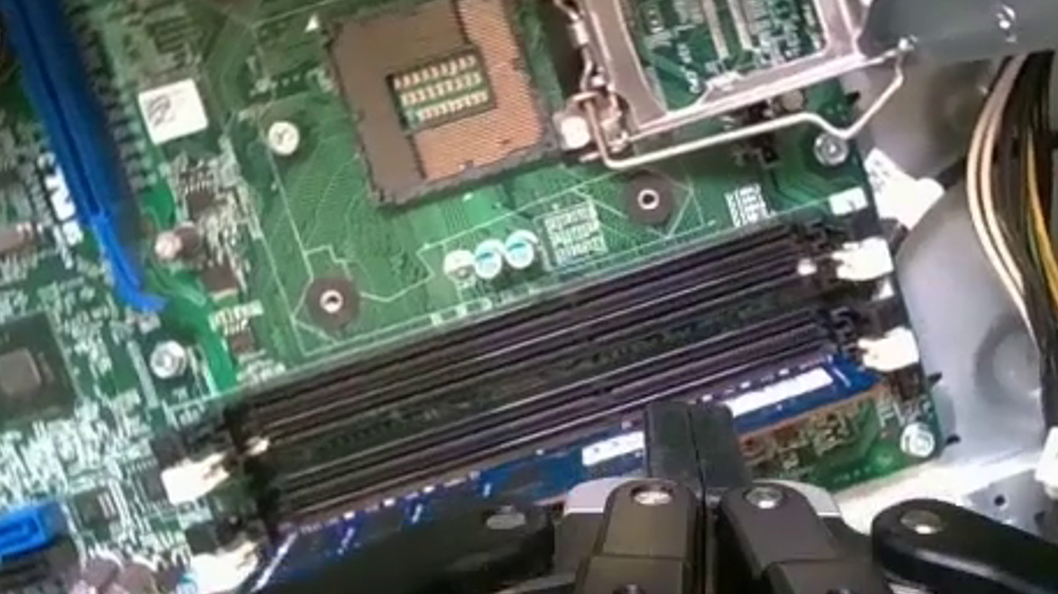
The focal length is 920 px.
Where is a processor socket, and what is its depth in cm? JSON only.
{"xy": [444, 91], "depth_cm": 20.3}
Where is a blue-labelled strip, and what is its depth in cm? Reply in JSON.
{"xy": [790, 395], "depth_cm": 18.6}
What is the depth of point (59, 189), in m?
0.200
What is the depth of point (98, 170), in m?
0.191
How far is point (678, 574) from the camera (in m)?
0.096
